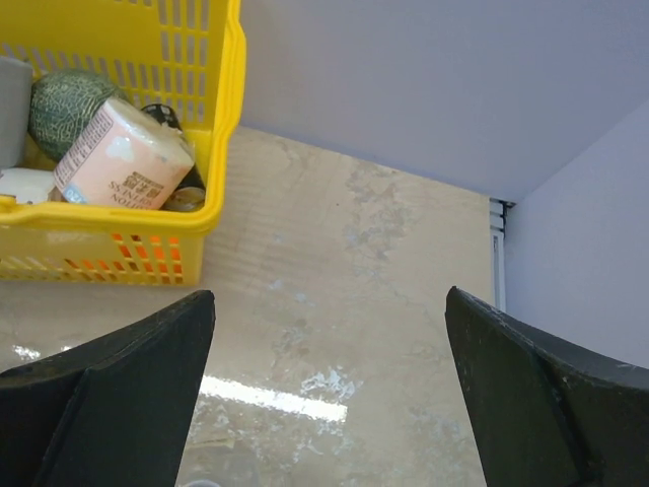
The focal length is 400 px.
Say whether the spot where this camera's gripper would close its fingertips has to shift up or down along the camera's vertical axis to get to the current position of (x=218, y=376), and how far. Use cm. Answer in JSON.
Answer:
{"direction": "down", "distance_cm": 13.4}

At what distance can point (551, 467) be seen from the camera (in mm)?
78

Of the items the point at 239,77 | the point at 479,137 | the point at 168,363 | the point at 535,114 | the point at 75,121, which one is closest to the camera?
the point at 168,363

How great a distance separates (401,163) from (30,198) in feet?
1.67

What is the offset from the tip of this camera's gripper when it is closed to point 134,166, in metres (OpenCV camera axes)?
(-0.203, -0.103, 0.259)

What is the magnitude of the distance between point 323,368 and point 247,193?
273 mm

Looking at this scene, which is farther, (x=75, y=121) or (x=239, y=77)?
(x=75, y=121)

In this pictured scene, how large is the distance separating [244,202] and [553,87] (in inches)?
17.23

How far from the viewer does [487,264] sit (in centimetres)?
63.8

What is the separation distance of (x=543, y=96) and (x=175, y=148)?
46.1 centimetres

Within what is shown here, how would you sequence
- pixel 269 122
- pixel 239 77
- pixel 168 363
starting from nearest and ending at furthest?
pixel 168 363 → pixel 239 77 → pixel 269 122

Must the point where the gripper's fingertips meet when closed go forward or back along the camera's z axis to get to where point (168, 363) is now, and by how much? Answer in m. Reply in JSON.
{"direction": "back", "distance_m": 0.041}

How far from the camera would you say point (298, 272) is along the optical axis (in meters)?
0.56

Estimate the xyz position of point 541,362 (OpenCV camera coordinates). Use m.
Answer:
(0.043, 0.023, 0.082)

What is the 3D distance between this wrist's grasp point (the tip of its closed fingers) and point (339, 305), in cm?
40.3

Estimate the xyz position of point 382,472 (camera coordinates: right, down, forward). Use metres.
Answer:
(0.060, 0.266, 0.473)

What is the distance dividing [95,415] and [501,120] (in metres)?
0.60

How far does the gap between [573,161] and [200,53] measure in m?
0.55

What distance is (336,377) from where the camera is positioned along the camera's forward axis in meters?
0.51

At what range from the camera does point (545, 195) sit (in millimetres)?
639

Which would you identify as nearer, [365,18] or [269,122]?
[365,18]

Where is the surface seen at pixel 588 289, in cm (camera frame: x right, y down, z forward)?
(32.5, 5.1, 50.1)

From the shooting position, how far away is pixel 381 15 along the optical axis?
457mm

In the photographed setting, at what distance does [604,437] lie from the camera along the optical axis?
6.3 cm

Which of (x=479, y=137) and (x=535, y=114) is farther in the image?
(x=479, y=137)

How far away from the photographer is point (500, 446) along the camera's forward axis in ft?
0.33

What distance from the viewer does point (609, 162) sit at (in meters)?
0.52
